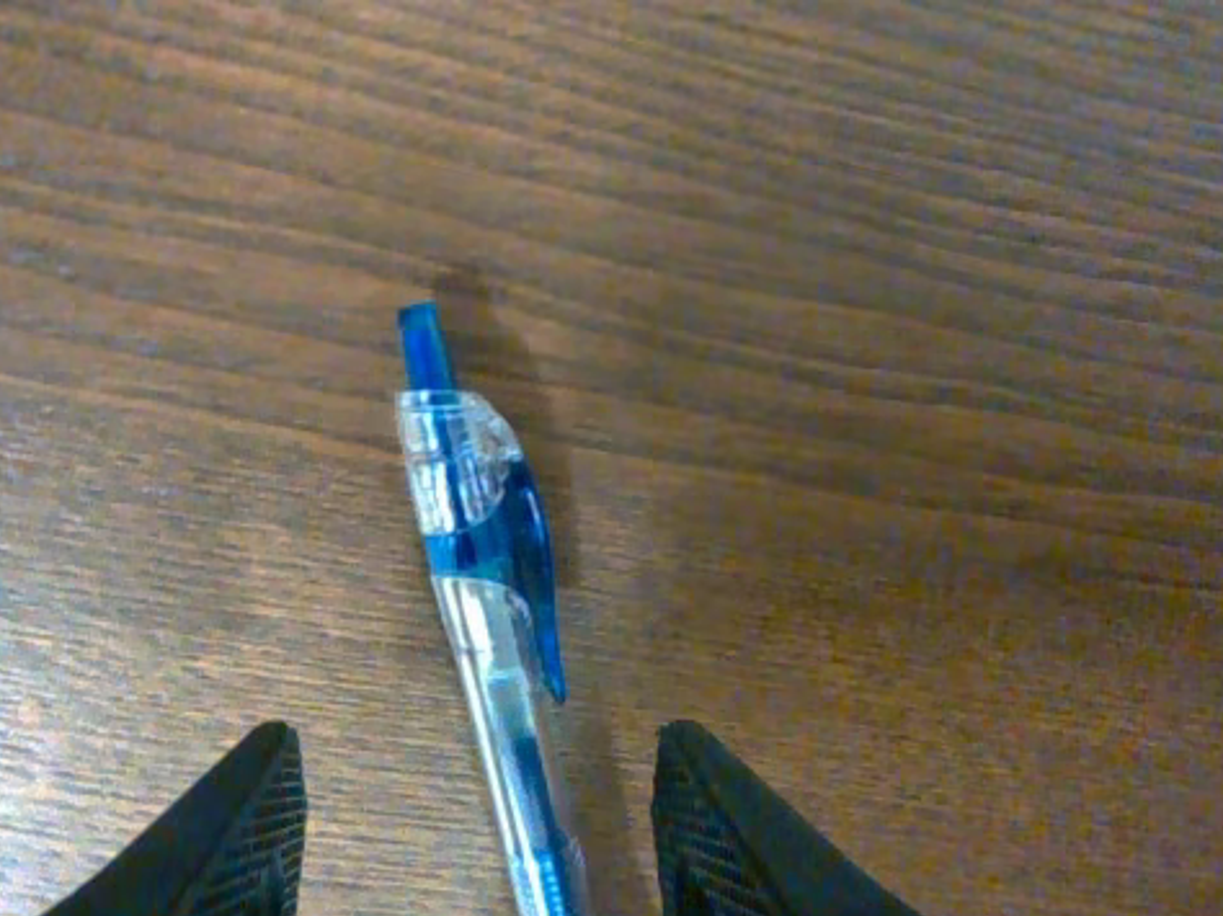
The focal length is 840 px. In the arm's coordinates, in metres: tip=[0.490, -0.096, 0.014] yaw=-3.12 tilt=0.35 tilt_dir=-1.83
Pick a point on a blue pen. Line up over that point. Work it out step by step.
Blue pen: pixel (478, 507)
Going straight down, the gripper lands at: (469, 709)
Gap right in the picture ≈ 0.001 m
Gap up in the picture ≈ 0.028 m
Picture right, in the arm's axes = (cos(yaw), sin(yaw)) = (cos(-3.12), sin(-3.12)) = (-1.000, -0.022)
Picture up, in the arm's axes = (-sin(yaw), cos(yaw)) = (0.022, -1.000)
Move = gap right * picture right + gap up * picture up = 0.001 * (-1.000, -0.022) + 0.028 * (0.022, -1.000) = (0.000, -0.028) m
Target = tip + move = (0.490, -0.096) + (0.000, -0.028) = (0.490, -0.124) m
Distance to move = sqrt(0.000^2 + (-0.028)^2) = 0.028 m
Lined up before moving (within 0.02 m)? 0.028 >= 0.02, so no
